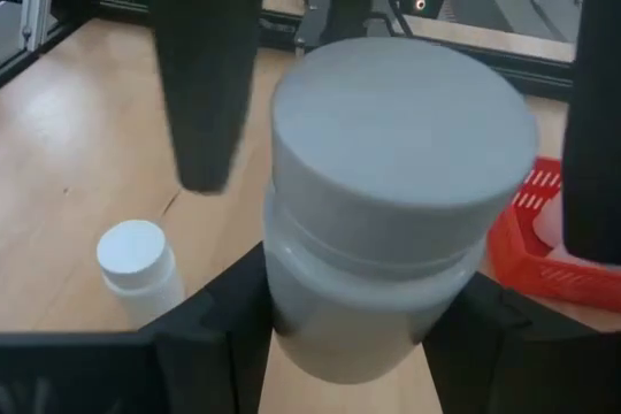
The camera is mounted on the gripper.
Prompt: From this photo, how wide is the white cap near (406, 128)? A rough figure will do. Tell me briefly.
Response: I'd say 36 millimetres.

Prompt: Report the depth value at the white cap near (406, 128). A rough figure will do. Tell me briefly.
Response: Roughly 53 millimetres from the viewpoint.

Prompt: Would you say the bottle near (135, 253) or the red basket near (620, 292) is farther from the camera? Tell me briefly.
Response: The red basket, it's more distant.

